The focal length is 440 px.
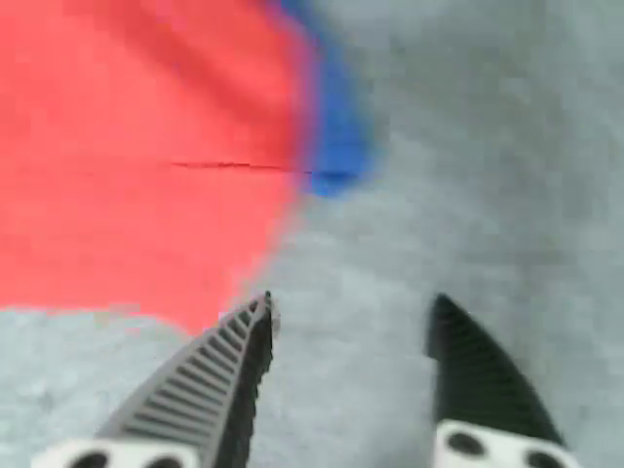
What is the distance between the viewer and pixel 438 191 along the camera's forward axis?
0.681 feet

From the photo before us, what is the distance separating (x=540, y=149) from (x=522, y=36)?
50mm

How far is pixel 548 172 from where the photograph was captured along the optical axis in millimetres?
206

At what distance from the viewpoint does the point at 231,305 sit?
0.222m

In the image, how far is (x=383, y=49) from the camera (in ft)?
0.618

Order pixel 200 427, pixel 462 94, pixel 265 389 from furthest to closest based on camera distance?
pixel 265 389
pixel 462 94
pixel 200 427

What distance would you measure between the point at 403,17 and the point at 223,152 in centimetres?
9.4

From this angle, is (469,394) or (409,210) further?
(409,210)

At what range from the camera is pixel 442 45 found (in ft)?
0.618

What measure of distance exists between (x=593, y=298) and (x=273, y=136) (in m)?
0.185

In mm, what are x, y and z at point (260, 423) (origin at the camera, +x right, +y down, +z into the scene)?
(-27, 105, 245)

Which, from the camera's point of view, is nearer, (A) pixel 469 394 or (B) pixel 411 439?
(A) pixel 469 394

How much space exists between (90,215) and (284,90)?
0.103 m

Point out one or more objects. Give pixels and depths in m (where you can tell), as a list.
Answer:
- red shirt [136,156]
- blue shirt [335,136]: 0.179 m

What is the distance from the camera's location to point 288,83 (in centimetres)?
17.0

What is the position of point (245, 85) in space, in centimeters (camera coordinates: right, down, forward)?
(-2.5, -5.7, 16.8)

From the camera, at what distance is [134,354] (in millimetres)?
232

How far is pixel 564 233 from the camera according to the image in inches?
8.51
